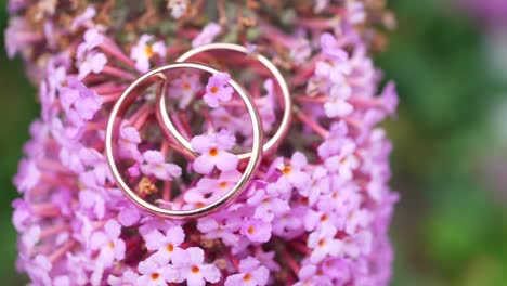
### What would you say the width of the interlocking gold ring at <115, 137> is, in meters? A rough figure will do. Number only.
0.02

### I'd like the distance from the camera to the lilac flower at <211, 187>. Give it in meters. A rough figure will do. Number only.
0.16

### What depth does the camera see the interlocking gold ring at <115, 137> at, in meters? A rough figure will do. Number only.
0.16

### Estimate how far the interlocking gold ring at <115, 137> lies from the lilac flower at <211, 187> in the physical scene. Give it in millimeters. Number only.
15

